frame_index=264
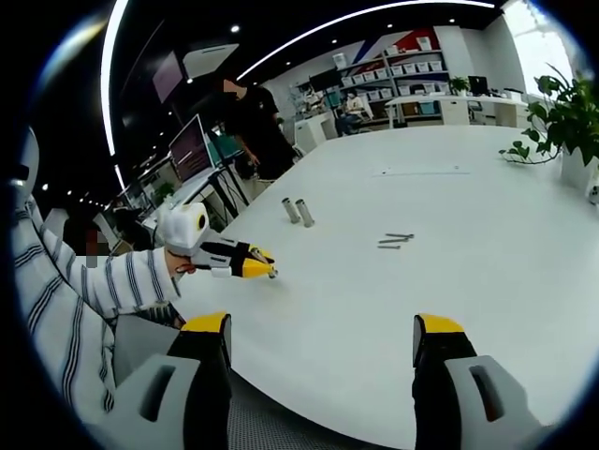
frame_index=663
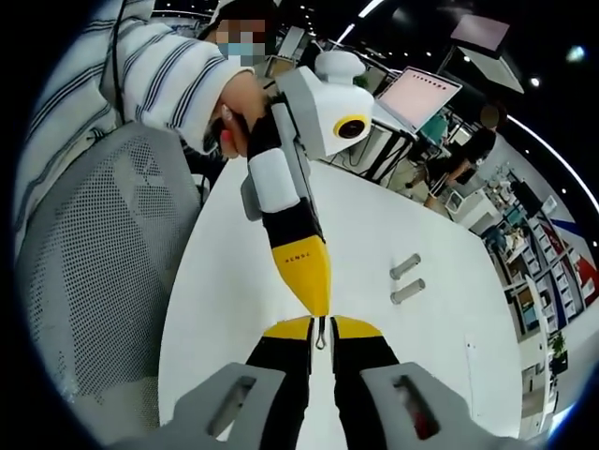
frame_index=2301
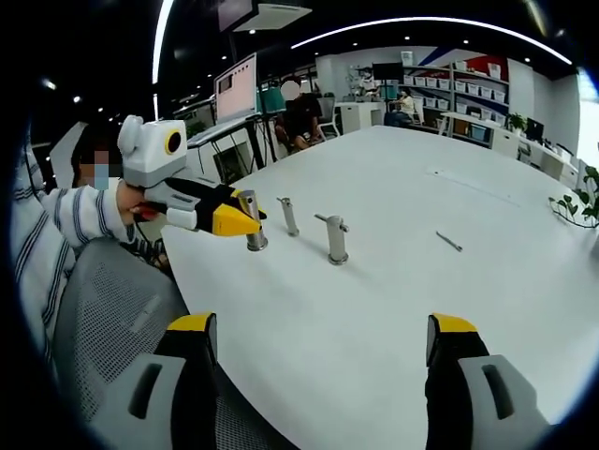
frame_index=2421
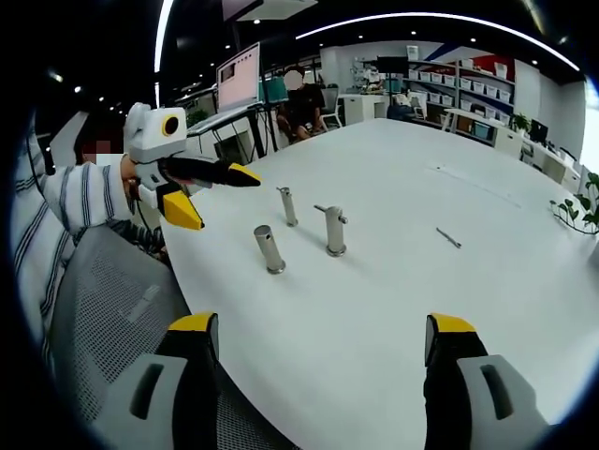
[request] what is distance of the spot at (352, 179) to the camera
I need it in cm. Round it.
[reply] 41
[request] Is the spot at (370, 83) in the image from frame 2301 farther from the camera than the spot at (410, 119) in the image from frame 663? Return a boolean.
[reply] True
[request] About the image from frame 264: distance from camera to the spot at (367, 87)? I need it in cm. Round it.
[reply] 402
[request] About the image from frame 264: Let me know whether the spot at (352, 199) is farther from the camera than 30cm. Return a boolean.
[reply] True
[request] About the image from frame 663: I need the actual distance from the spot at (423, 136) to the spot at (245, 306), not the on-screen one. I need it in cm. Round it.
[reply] 187
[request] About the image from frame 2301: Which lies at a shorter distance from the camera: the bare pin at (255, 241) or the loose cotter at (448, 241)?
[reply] bare pin
